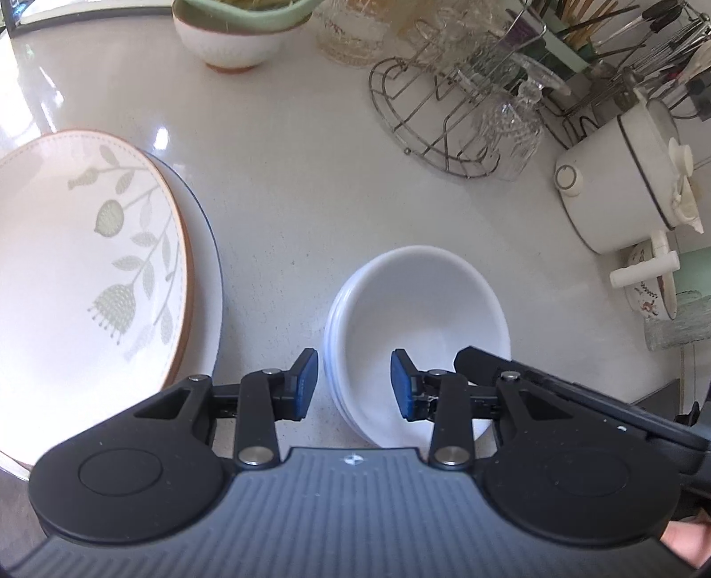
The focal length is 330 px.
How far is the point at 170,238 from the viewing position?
0.14 m

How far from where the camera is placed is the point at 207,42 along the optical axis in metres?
0.17

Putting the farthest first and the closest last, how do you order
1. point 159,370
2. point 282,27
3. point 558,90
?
point 558,90 > point 282,27 > point 159,370

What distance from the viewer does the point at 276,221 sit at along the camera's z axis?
218 mm

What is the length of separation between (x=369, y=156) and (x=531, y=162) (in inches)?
9.66

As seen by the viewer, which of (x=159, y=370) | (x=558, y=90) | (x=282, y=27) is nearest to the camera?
(x=159, y=370)

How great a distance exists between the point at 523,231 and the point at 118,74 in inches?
16.74

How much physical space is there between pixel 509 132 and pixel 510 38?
0.472 feet

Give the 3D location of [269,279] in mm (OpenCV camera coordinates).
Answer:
(-55, 0, 206)

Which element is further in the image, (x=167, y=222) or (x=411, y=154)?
(x=411, y=154)

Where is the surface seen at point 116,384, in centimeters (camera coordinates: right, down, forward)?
(-13.1, 5.7, 14.1)

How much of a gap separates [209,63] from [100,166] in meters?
0.14

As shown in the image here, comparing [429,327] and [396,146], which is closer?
[429,327]

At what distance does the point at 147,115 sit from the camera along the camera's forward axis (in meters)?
0.20

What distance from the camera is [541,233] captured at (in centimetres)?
33.4

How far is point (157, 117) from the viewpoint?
0.656 ft

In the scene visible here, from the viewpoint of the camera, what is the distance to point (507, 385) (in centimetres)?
9.3

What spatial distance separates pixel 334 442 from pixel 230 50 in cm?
28.1

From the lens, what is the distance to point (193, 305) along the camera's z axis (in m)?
0.14

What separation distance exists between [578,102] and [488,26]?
34.5cm

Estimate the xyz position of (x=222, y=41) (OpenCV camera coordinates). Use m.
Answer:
(-0.093, -0.166, 0.175)

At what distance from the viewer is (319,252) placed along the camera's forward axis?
0.22m
